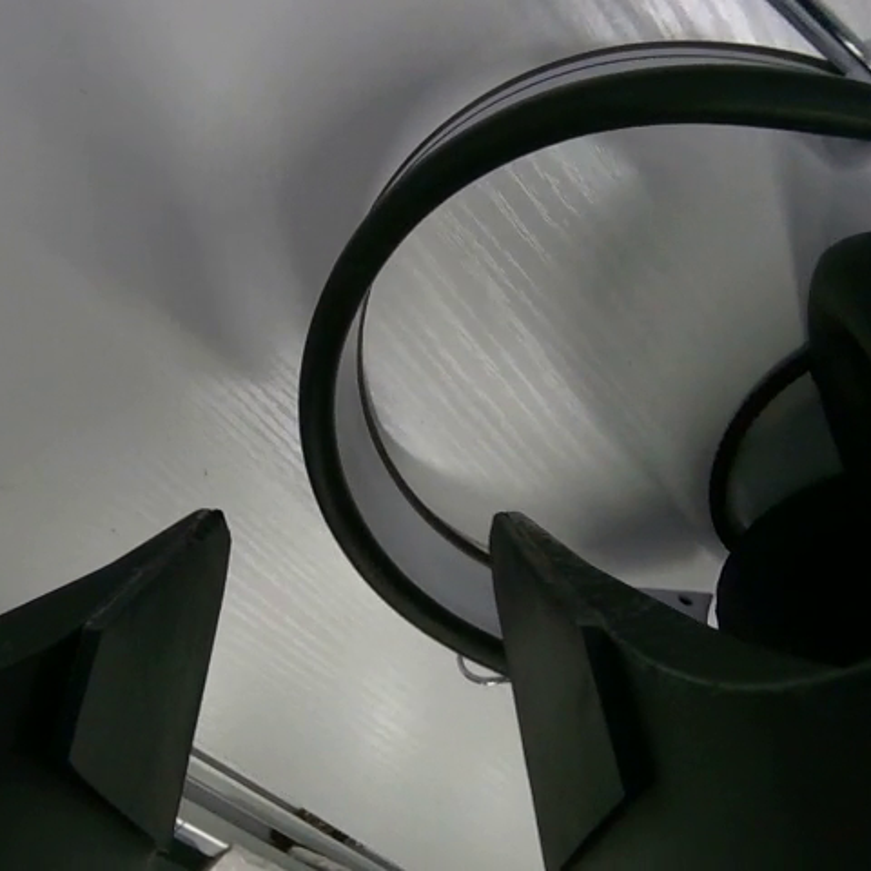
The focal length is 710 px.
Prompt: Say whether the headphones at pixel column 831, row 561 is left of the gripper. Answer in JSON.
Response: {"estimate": false}

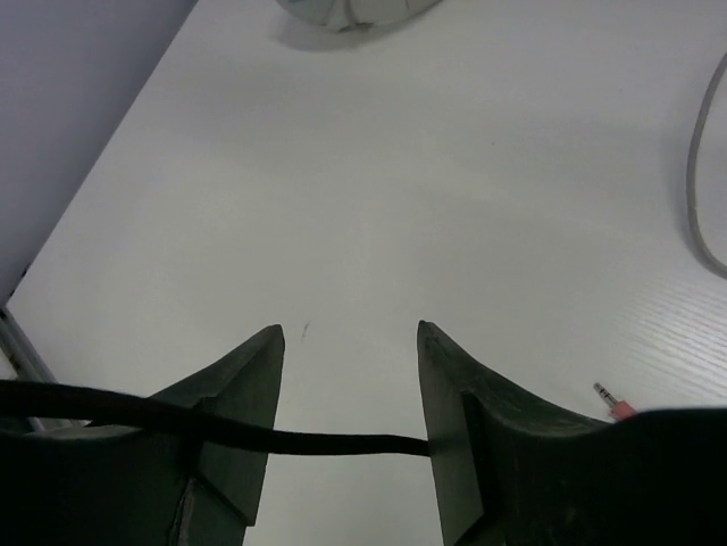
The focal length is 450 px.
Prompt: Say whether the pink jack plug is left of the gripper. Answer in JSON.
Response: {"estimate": false}

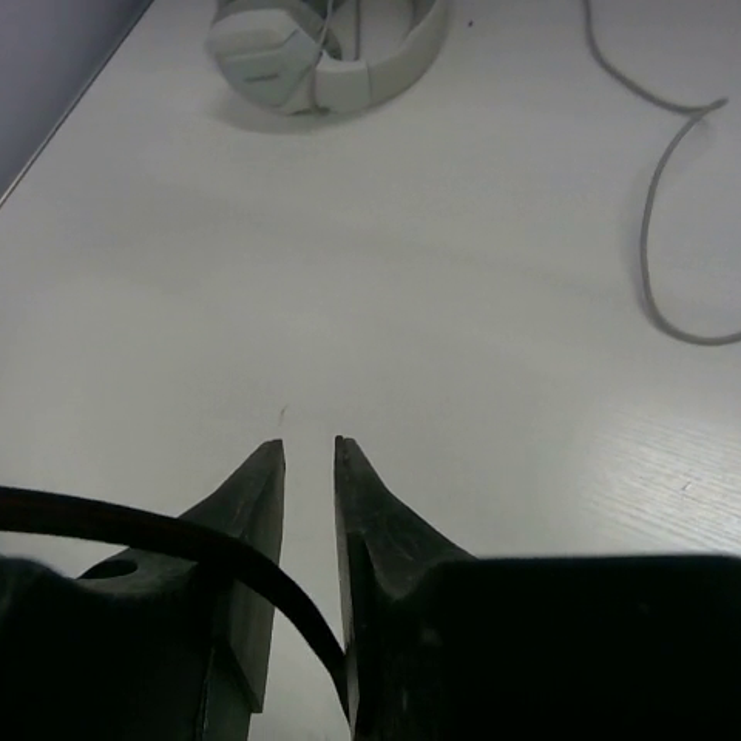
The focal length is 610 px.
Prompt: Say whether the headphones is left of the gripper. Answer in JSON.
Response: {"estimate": true}

